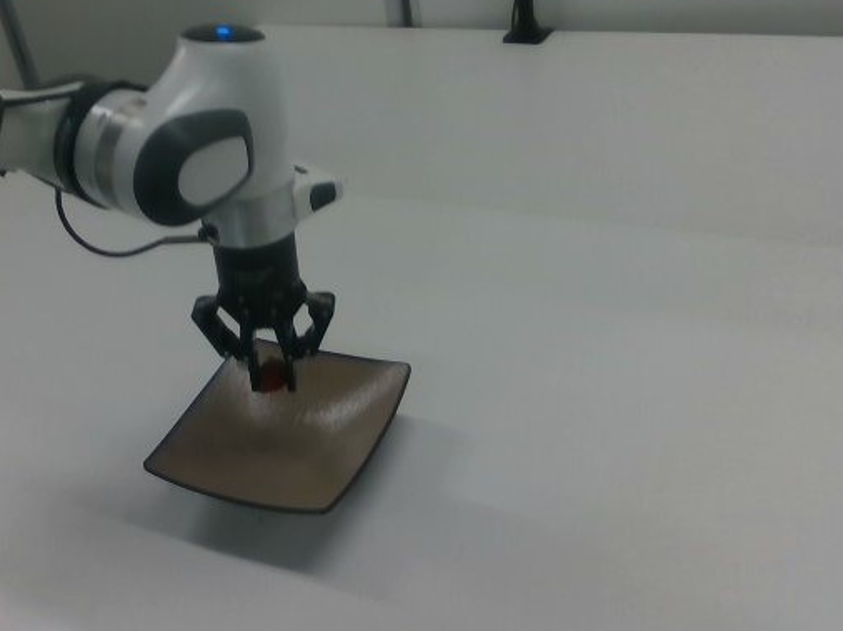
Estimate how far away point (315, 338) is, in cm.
94.1
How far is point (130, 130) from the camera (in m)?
0.748
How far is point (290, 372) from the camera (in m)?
0.965
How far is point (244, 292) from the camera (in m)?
0.892
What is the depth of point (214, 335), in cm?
94.9
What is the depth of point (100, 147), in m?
0.761
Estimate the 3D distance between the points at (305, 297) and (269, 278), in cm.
5.3
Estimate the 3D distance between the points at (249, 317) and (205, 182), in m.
0.198
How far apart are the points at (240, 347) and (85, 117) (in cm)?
28.2
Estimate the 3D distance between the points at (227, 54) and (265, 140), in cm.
8.0
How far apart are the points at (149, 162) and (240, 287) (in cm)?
18.8
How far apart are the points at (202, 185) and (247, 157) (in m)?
0.048
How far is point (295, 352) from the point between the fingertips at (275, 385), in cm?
5.6
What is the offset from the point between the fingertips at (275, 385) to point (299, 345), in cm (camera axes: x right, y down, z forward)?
2.3, -4.3, -3.5
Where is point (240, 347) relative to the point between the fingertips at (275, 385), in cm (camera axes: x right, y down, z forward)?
-3.2, -4.1, -3.5
